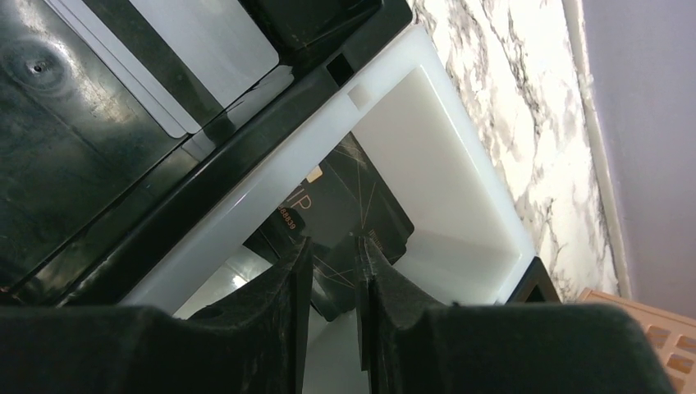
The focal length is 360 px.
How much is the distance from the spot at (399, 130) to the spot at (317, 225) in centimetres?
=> ~6.1 cm
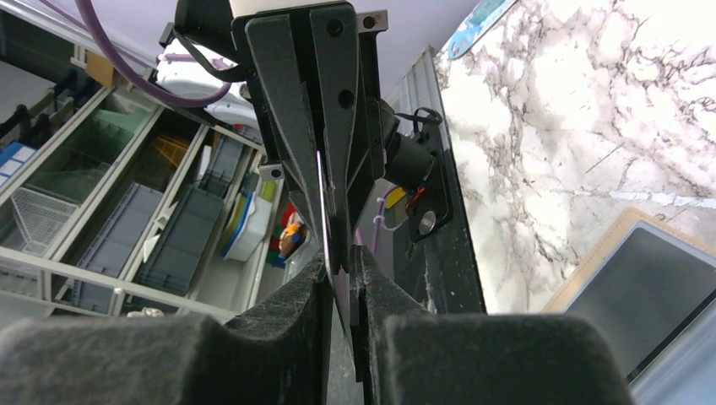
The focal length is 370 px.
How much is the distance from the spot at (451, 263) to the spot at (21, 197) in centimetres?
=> ~225.9 cm
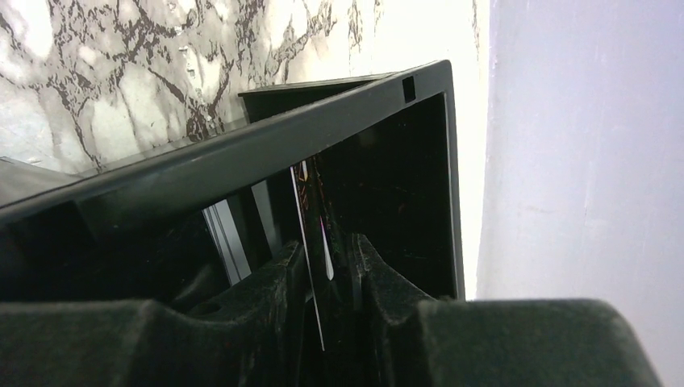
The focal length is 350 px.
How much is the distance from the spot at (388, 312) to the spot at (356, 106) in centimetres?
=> ~4.8 cm
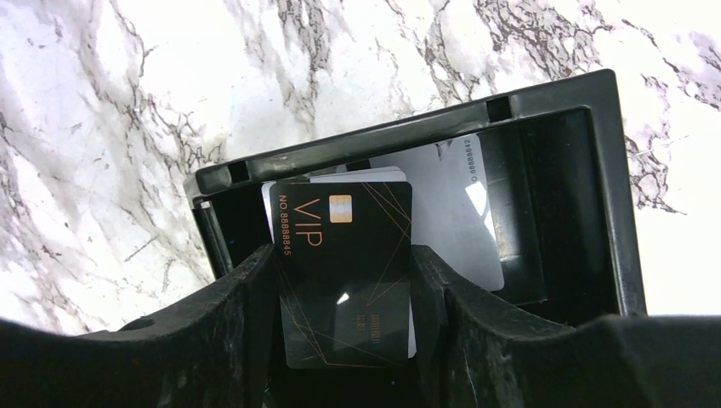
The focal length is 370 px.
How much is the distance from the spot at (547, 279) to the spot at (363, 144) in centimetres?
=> ~13.4 cm
